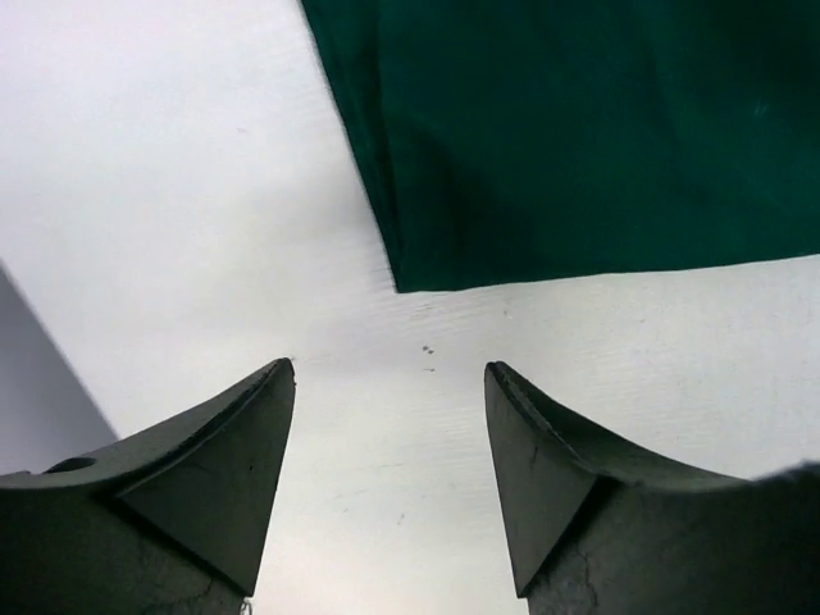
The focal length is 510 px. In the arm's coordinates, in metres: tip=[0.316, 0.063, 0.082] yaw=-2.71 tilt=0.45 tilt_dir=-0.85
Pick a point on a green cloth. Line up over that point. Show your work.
Green cloth: pixel (540, 140)
Spot straight below the gripper: (419, 284)
Offset right in the picture ≈ 0.042 m
Offset up in the picture ≈ 0.059 m
Picture right, in the arm's axes = (cos(yaw), sin(yaw)) = (cos(-2.71), sin(-2.71)) = (-0.908, -0.418)
Picture up, in the arm's axes = (-sin(yaw), cos(yaw)) = (0.418, -0.908)
Move = offset right × picture right + offset up × picture up = 0.042 × (-0.908, -0.418) + 0.059 × (0.418, -0.908) = (-0.013, -0.071) m
Goal = tip + move = (0.316, 0.063) + (-0.013, -0.071) = (0.303, -0.008) m
Distance to move = √((-0.013)² + (-0.071)²) = 0.072 m
Lined up to begin with (within 0.02 m)? 0.072 ≥ 0.02, so no
